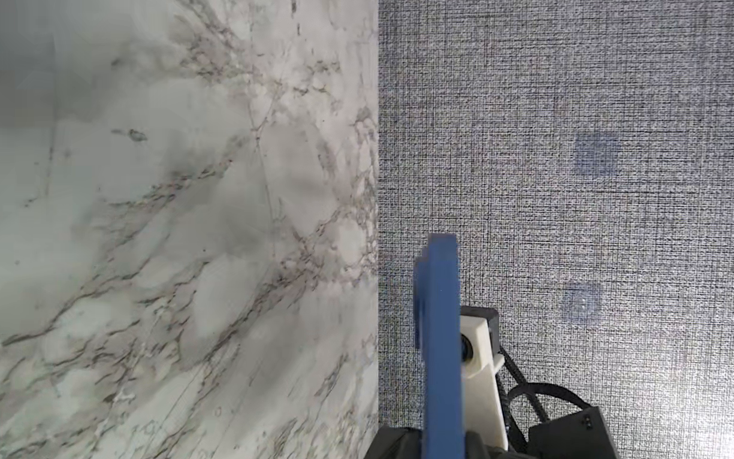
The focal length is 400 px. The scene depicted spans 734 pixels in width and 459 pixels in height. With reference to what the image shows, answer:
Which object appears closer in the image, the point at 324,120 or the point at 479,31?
the point at 324,120

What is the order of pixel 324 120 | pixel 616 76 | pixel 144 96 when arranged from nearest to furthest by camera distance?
pixel 144 96, pixel 324 120, pixel 616 76

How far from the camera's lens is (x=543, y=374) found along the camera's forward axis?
0.654 m

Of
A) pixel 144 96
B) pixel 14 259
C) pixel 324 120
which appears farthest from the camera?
pixel 324 120

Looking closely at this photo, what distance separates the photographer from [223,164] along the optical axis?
0.848 feet

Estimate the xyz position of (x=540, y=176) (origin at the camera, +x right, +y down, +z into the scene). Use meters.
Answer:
(0.289, -0.081, 0.625)

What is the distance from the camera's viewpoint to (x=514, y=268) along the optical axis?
0.650 meters

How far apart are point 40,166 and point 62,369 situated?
69 mm

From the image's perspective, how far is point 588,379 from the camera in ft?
2.083

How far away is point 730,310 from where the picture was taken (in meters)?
0.565

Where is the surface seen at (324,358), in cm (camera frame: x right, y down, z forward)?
(-3.9, 12.2, 42.1)

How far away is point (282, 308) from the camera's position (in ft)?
1.099

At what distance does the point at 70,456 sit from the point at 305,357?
214 mm

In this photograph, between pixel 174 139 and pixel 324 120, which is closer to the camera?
pixel 174 139

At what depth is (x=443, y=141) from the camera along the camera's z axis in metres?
0.659

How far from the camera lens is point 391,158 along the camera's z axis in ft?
2.242

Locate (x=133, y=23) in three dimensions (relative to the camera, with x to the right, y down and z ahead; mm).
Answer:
(-100, -85, 196)

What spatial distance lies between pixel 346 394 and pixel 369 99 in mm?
363

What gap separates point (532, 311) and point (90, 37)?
644 mm

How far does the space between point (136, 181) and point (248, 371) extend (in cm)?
14.4

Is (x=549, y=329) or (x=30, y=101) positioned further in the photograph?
(x=549, y=329)

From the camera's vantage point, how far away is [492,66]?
62.7 centimetres

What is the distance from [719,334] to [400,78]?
656 mm
